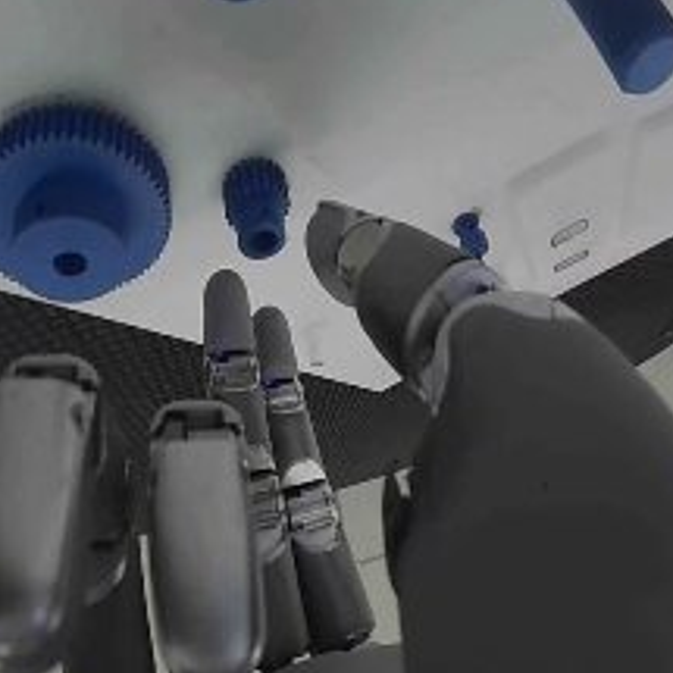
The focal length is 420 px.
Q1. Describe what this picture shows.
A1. A grey robot hand reaches toward a white surface with several blue parts on it, including a big gear and a smaller one.

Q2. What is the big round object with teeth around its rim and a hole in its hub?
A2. It is a large gear.

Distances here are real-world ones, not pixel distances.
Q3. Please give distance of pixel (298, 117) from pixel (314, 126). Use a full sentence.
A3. The straight-line distance between pixel (298, 117) and pixel (314, 126) is 0.7 cm.

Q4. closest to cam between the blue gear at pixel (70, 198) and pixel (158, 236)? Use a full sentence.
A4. Measured from the camera, the closer of the blue gear at pixel (70, 198) and pixel (158, 236) is the blue gear at pixel (70, 198).

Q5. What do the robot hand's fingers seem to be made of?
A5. They seem to be made of metal and hard plastic.

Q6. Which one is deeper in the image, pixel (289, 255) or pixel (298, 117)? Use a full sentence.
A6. Of the two, pixel (298, 117) and pixel (289, 255), the farther is pixel (289, 255).

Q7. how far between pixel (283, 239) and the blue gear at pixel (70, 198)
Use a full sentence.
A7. The blue gear at pixel (70, 198) lies at a distance from pixel (283, 239) of about 6.4 cm.

